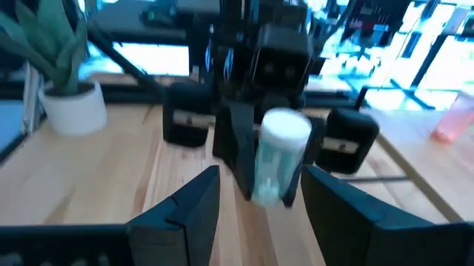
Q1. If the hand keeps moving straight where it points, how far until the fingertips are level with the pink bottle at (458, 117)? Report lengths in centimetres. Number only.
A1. 16.3

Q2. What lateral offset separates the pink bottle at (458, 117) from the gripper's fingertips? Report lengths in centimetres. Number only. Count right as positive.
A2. 23.4

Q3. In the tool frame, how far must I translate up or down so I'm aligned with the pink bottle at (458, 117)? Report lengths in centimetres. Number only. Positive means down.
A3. 2.2

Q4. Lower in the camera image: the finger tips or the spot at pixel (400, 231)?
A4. the spot at pixel (400, 231)

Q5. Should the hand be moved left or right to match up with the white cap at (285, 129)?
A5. right

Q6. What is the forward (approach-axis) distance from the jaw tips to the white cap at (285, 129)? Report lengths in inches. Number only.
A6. 0.8

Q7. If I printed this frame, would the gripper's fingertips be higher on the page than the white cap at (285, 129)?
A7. no

